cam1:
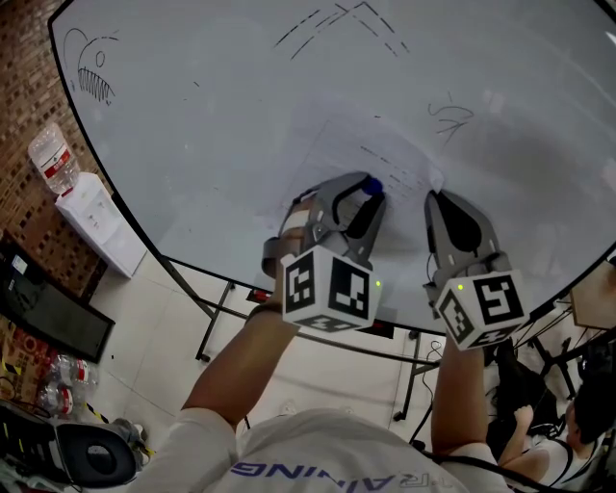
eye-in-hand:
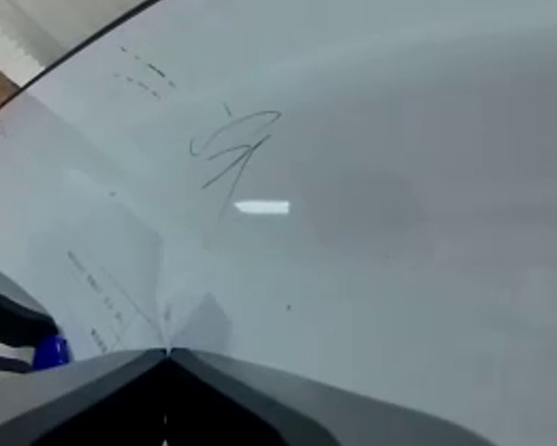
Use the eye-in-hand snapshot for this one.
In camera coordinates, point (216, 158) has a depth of 15.2 cm.
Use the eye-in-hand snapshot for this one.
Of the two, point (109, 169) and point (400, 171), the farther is point (109, 169).
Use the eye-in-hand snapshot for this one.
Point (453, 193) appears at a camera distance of 10.1 cm.
